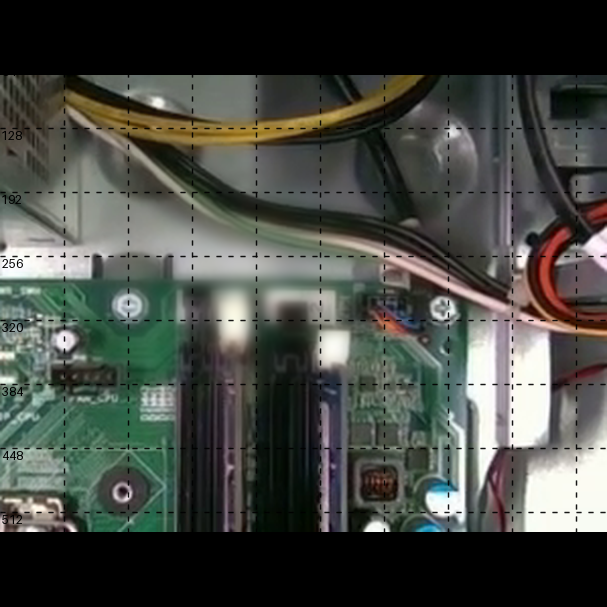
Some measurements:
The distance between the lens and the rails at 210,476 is 16.9 cm.
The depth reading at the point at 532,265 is 17.1 cm.
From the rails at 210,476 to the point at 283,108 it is 9.1 cm.
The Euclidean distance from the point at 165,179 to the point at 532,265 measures 8.0 cm.
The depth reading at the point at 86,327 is 18.3 cm.
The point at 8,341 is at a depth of 18.0 cm.
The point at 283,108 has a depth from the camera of 20.0 cm.
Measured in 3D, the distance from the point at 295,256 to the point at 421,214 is 3.3 cm.
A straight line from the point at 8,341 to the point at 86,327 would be 1.8 cm long.
